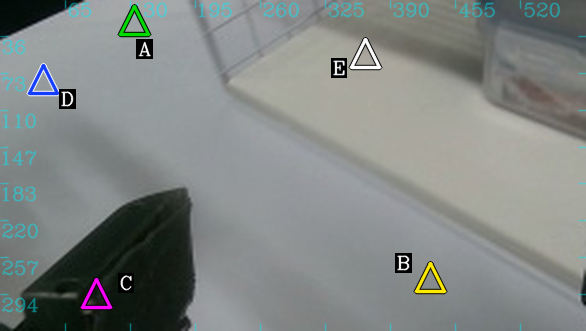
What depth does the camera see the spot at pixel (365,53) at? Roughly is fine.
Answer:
roughly 12 inches
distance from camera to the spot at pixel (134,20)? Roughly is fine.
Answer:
roughly 17 inches
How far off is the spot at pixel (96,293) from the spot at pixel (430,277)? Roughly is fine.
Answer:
roughly 6 inches
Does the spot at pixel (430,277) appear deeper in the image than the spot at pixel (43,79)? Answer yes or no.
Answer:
no
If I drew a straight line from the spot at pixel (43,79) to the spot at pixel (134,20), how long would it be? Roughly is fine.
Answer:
roughly 3 inches
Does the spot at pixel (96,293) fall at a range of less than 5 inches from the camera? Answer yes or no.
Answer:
yes
